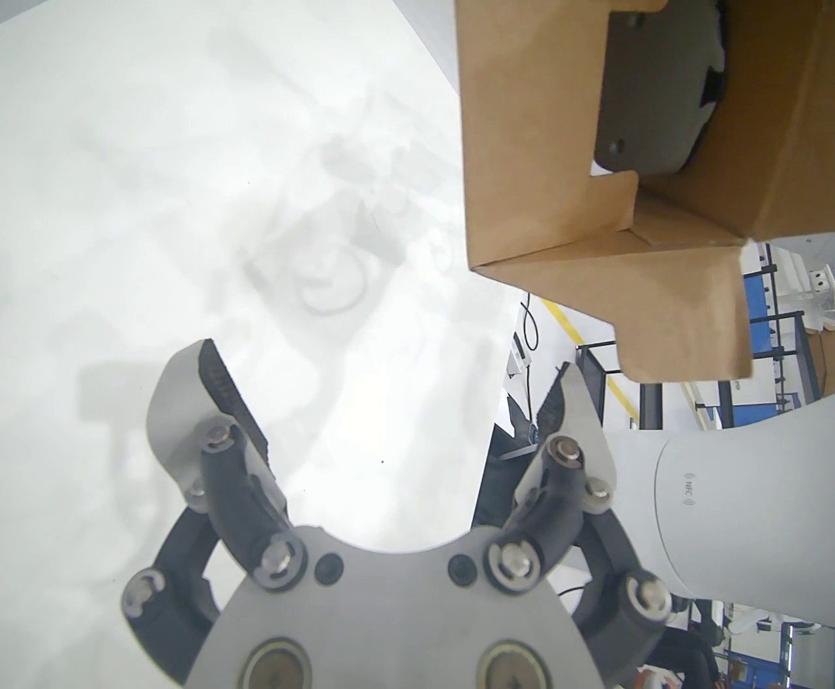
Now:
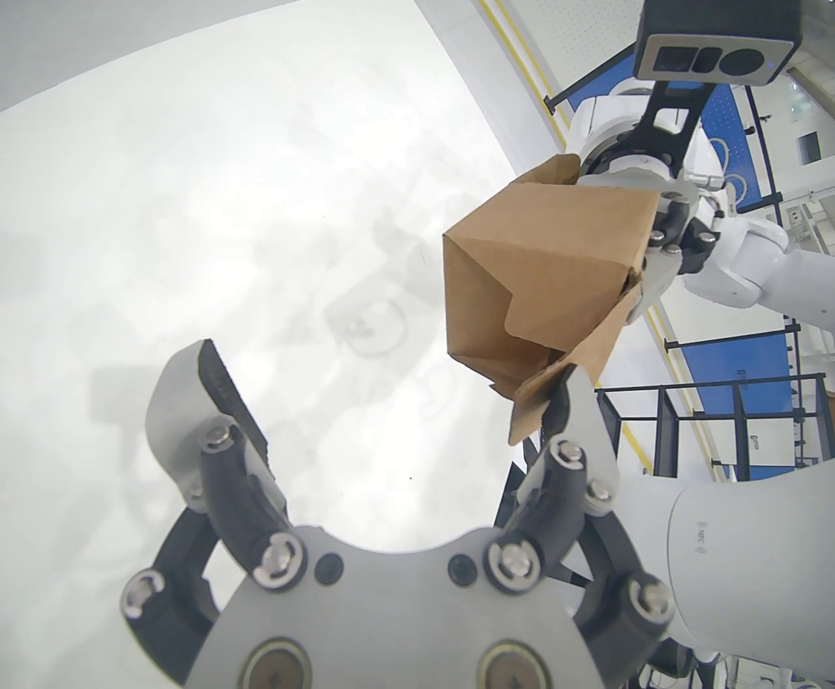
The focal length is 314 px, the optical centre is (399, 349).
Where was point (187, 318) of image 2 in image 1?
[93, 309]
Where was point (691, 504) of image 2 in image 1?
[678, 455]
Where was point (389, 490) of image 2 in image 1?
[361, 474]
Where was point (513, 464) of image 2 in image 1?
[496, 426]
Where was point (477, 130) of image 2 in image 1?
[433, 72]
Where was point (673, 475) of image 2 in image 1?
[659, 426]
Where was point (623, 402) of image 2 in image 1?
[607, 356]
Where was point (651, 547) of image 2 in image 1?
[639, 502]
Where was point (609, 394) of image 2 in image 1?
[593, 350]
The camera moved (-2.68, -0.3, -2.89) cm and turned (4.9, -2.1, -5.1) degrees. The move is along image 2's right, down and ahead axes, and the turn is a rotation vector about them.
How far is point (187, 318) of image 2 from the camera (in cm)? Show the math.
Match in image 1: (93, 309)
Lens distortion: too large to triangulate
Estimated depth ≈ 21.9 cm
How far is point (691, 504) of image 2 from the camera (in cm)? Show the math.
Match in image 1: (678, 455)
Lens distortion: too large to triangulate
Estimated depth ≈ 39.3 cm
